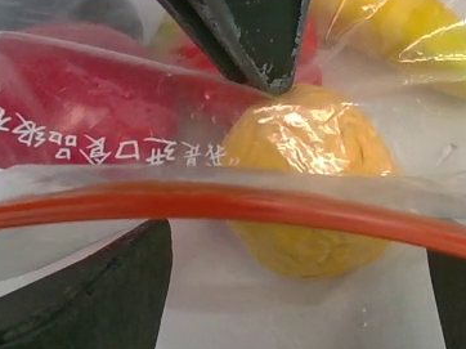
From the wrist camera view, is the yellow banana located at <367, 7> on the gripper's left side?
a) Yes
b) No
b) No
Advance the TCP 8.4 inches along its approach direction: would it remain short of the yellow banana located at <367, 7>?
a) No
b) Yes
a) No
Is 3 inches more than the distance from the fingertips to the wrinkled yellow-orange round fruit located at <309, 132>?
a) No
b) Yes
b) Yes
